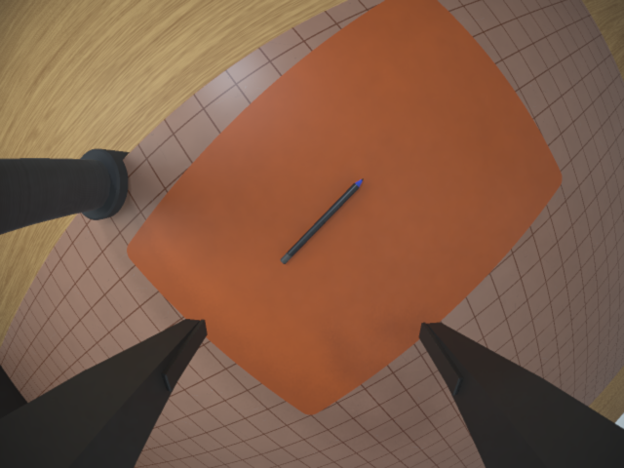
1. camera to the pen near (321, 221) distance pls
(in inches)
11.6 inches.
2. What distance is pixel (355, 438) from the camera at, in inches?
14.5 inches.
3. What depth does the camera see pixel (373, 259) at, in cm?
31.0 centimetres.
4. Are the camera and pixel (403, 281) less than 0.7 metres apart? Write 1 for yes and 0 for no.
1
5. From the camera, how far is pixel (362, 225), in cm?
30.3 centimetres.
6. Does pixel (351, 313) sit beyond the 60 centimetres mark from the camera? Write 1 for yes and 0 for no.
0
